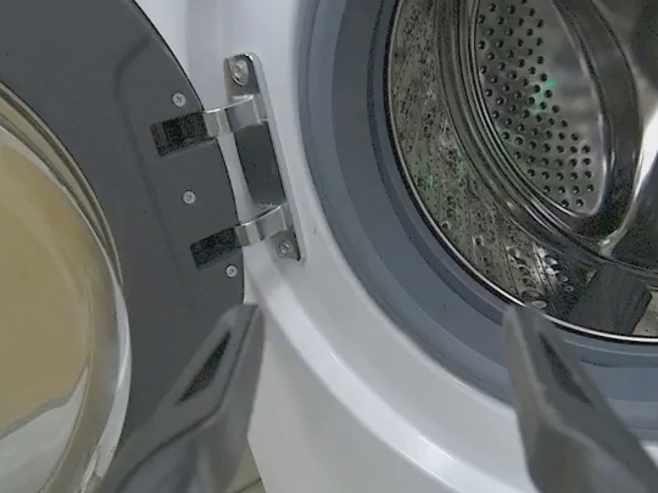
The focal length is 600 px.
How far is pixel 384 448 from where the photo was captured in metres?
0.43

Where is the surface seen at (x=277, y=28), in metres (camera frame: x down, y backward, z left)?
(-0.127, -0.363, 0.030)

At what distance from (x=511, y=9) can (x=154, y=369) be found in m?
0.52

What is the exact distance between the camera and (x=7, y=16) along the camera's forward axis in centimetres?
29.4

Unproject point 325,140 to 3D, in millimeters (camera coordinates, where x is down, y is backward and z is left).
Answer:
(-64, -372, 1)

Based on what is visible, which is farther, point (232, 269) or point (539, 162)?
point (539, 162)

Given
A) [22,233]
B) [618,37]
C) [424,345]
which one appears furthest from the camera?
[618,37]

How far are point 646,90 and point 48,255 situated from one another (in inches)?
21.86

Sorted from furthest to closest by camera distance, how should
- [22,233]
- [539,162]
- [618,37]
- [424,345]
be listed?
1. [539,162]
2. [618,37]
3. [424,345]
4. [22,233]

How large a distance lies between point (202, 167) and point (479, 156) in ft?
1.36

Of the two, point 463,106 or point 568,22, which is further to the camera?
point 463,106

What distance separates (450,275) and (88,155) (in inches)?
9.58

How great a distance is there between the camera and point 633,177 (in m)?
0.62

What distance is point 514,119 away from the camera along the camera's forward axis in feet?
2.23

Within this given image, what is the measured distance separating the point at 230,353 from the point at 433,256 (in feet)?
1.12

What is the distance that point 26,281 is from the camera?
311 millimetres

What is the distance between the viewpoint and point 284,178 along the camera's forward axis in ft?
1.33

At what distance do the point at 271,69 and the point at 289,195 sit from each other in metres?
0.08

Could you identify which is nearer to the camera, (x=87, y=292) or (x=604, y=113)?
(x=87, y=292)

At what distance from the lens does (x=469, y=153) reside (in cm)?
69.6

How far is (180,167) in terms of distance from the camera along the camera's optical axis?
0.36 meters

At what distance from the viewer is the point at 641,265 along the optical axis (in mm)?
654

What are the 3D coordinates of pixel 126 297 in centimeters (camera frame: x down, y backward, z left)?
(3.0, -34.8, 11.5)
